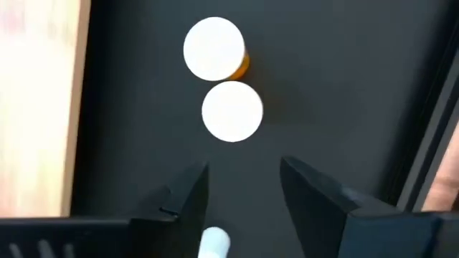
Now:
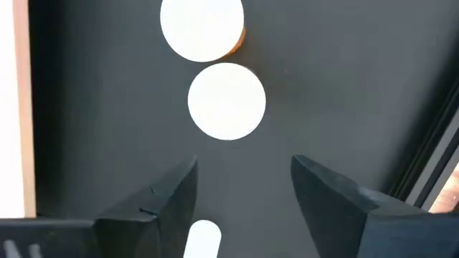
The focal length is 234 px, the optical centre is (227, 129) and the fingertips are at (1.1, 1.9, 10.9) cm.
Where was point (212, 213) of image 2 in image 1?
[222, 219]
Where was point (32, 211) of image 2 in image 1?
[67, 211]
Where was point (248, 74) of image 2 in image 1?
[248, 90]
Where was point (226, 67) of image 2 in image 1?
[231, 84]
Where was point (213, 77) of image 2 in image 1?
[222, 92]
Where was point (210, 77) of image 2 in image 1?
[219, 93]
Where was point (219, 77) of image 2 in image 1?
[226, 92]
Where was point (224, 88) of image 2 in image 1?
[230, 99]
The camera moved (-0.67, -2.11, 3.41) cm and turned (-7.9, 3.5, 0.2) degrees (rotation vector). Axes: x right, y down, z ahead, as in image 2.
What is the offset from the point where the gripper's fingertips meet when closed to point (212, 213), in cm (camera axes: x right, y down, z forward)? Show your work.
Match in image 1: (222, 219)
Lens distortion: small
Corrected for the turn = (222, 219) rotated by (7.9, -3.5, -0.2) degrees = (208, 184)
Shift in y = 184 − 213 = -29 px
Pixels from centre = 184 − 129 = 55 px
Depth = (focal length × move down − pixels from centre × move ahead) ÷ shift = (234 × (-2.11) − 55 × 3.41) ÷ (-29) = (-493.74 − 187.55) ÷ (-29) = -681.29 ÷ (-29) = 23.5 cm
Right of the camera = (x − centre x) × depth ÷ focal length = (212 − 227) × 23.5 ÷ 234 = -1.5 cm
Down from the camera = (y − centre y) × depth ÷ focal length = (213 − 129) × 23.5 ÷ 234 = 8.4 cm
From the fingertips = (right, down, depth) − fingertips = (-1.5, 8.4, 23.5) − (1.1, 1.9, 10.9) = (-2.6, 6.5, 12.6) cm
Between the fingers? no
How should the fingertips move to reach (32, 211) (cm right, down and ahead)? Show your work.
Match in image 1: (67, 211)
Lens distortion: small
Corrected for the turn = (67, 211) rotated by (7.9, -3.5, -0.2) degrees = (52, 180)
Shift in y = 180 − 211 = -31 px
Pixels from centre = 180 − 129 = 51 px
Depth = (focal length × move down − pixels from centre × move ahead) ÷ shift = (234 × (-2.11) − 51 × 3.41) ÷ (-31) = (-493.74 − 173.91) ÷ (-31) = -667.65 ÷ (-31) = 21.5 cm
Right of the camera ≈ -18.1 cm
Down from the camera ≈ 7.6 cm
From the fingertips = (right, down, depth) − fingertips = (-18.1, 7.6, 21.5) − (1.1, 1.9, 10.9) = (-19.2, 5.7, 10.6) cm
Between the fingers? no
